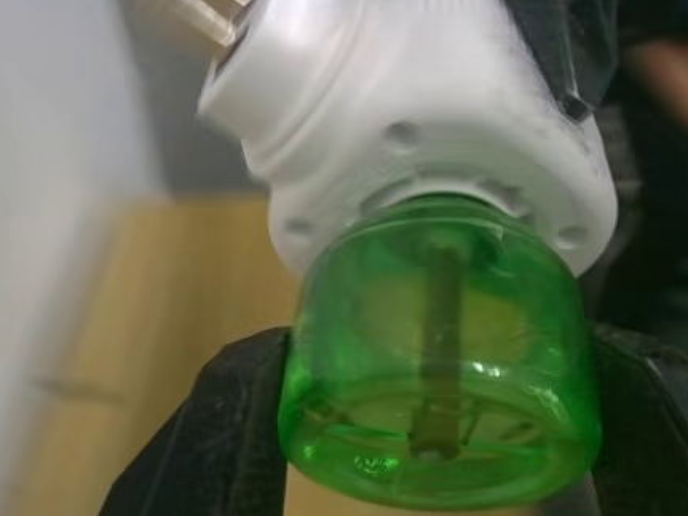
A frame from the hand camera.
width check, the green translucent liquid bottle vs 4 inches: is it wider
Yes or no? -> No.
